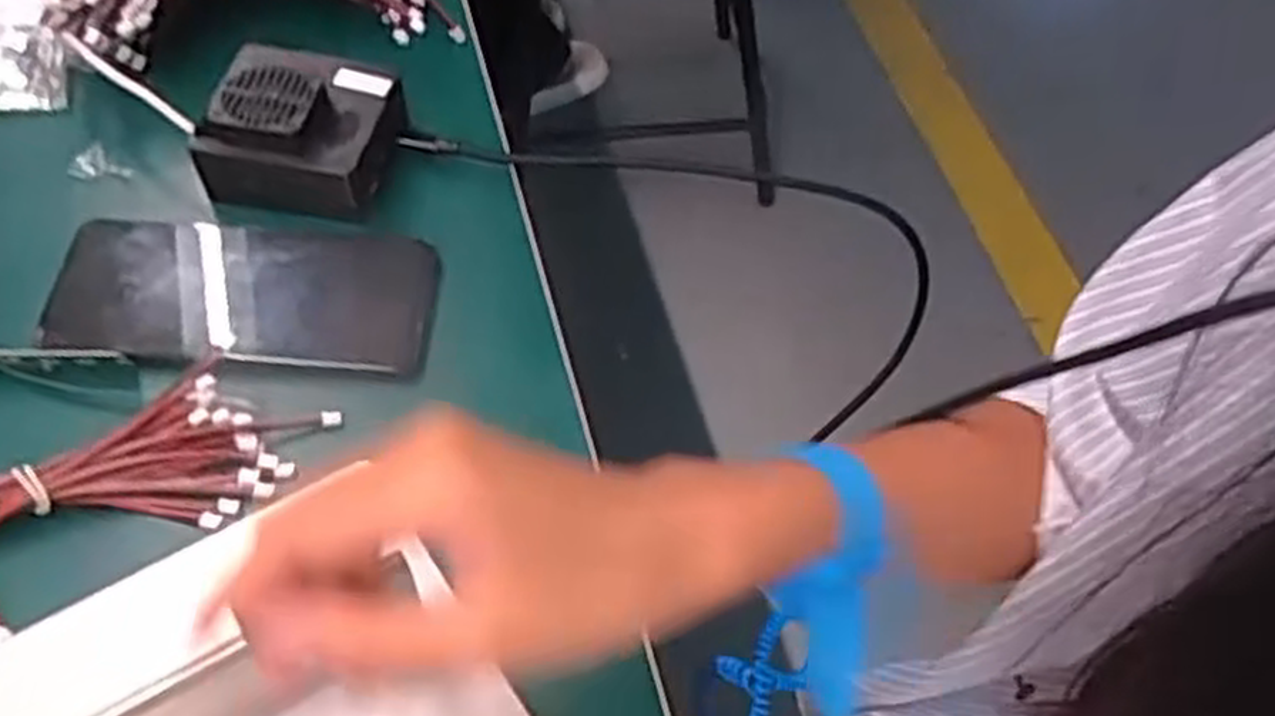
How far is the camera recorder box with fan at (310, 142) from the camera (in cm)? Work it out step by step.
Edges: (194, 130), (405, 130)
Actual span ≈ 9.6 cm
Span in the image = 405 - 194 = 211 px
Focal length ≈ 1100 px
Distance from the camera = focal length × actual span / span in the image = 1100 × 9.6 / 211 = 50.0 cm
